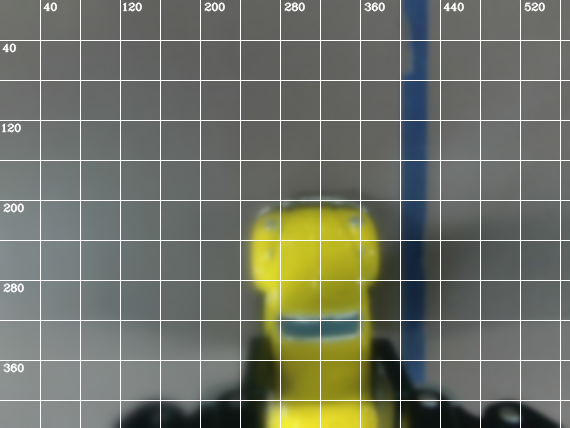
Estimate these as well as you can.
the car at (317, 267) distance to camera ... 14.4 centimetres
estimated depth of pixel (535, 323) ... 17.8 centimetres
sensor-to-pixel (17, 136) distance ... 16.3 centimetres
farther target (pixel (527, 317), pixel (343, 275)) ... pixel (527, 317)
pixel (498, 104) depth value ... 16.4 centimetres
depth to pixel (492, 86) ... 16.3 centimetres
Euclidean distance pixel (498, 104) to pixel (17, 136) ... 19.1 centimetres
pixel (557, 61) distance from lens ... 16.2 centimetres
